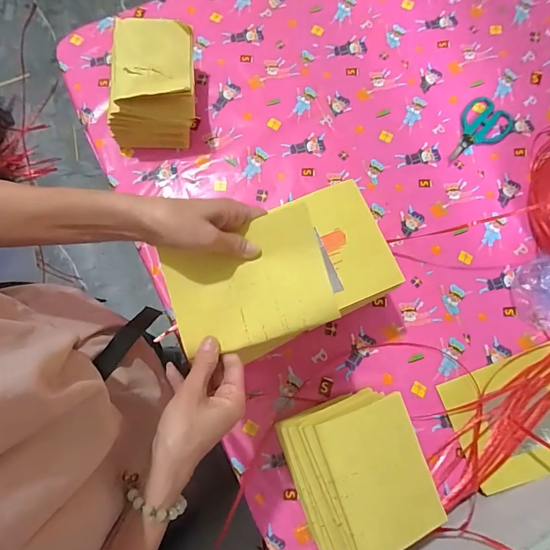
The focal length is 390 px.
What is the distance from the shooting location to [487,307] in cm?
61.8

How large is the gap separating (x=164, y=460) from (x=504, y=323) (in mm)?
545

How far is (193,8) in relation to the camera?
28.54 inches

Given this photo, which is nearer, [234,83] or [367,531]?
[367,531]

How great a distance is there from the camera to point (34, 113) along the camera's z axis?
1484 mm

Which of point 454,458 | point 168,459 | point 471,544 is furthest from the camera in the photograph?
point 454,458

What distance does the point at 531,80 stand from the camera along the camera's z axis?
2.289 ft

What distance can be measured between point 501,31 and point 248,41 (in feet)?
1.53

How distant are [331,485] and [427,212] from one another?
446 mm

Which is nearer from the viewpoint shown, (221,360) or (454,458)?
(221,360)

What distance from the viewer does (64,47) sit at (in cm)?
69.7

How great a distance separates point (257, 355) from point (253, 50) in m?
0.54

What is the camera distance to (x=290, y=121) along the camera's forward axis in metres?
0.68

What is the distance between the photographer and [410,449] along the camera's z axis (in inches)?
17.95

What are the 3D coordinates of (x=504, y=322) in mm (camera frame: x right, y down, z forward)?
(362, 75, 613)

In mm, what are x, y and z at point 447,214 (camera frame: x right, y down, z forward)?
(288, -101, 650)

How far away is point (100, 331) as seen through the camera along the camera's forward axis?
1.463ft

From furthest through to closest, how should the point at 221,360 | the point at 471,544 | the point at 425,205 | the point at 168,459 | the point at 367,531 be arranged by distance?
the point at 425,205, the point at 471,544, the point at 367,531, the point at 221,360, the point at 168,459

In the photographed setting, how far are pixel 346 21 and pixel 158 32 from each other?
1.148 ft

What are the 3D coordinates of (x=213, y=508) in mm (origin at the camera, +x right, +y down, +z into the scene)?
(-132, 503, 838)

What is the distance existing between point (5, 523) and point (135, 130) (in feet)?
1.84

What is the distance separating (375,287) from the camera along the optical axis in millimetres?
490

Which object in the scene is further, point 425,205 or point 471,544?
point 425,205
